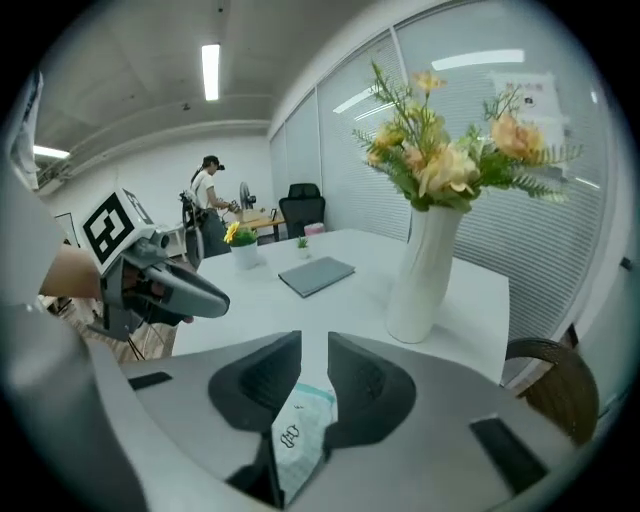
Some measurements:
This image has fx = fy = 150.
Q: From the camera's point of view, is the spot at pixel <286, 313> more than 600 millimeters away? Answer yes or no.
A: no
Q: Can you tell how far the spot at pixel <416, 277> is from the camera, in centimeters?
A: 21 centimeters
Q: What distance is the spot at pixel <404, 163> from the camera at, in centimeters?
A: 16 centimeters
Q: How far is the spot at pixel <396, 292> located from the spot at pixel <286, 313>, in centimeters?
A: 24 centimeters
